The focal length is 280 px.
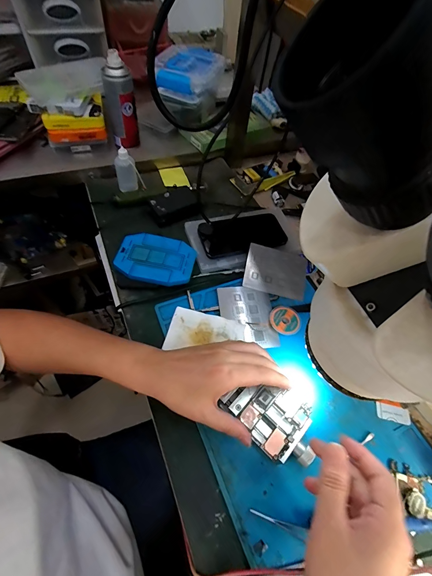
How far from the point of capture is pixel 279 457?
29.0cm

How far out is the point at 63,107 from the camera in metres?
0.493

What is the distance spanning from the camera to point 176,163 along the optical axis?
0.599 m

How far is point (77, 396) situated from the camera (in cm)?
102.8

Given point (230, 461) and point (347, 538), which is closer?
point (347, 538)

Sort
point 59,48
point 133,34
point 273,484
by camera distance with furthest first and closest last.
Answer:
point 133,34, point 59,48, point 273,484

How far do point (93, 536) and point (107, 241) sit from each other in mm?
404

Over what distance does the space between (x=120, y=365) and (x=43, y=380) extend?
0.909 m

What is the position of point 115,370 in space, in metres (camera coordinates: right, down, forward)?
(-0.109, 0.090, 0.307)

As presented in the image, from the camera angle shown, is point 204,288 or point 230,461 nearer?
point 230,461

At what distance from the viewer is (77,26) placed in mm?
559

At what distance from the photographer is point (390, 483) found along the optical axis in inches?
8.93

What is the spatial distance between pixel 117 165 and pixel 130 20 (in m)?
0.379

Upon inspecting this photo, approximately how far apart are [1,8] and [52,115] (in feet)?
1.335

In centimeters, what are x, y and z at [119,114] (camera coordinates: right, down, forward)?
(-17.7, -31.8, 51.9)

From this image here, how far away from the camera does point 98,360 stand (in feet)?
1.027

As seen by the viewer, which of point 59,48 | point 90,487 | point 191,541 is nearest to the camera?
point 191,541

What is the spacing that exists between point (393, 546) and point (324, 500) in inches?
1.85

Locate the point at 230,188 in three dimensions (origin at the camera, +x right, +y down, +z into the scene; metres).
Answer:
(0.030, -0.207, 0.589)

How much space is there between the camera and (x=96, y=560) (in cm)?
29.9

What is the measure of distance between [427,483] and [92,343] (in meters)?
0.409

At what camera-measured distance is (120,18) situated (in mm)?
601

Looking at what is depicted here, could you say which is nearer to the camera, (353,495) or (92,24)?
(353,495)
